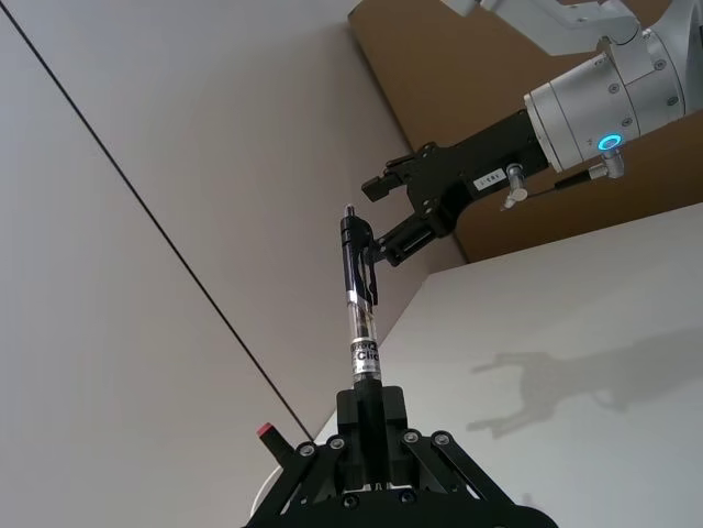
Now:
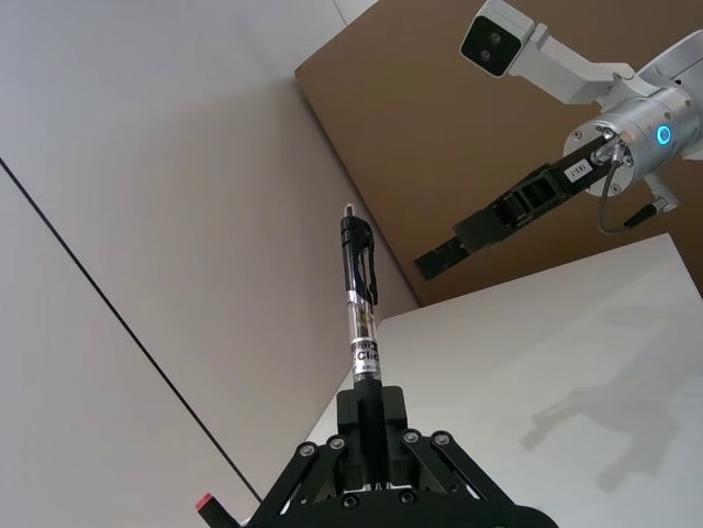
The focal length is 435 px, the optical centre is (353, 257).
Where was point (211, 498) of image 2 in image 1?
[271, 427]
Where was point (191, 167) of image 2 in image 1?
[246, 115]
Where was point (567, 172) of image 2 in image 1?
moved
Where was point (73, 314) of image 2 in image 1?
[140, 254]
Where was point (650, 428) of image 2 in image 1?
out of view
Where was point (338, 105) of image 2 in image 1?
[392, 51]
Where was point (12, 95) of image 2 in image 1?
[80, 40]
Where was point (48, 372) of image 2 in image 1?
[121, 306]
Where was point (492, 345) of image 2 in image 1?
[543, 302]
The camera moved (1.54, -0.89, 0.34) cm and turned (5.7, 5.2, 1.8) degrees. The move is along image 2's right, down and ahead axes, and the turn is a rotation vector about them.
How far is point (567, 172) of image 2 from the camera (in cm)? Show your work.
Match in image 1: it moved, so can't triangulate
Estimated depth ~ 28.6 cm
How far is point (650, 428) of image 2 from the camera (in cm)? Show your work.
Match in image 1: out of view, so can't triangulate
Estimated depth ~ 36.7 cm
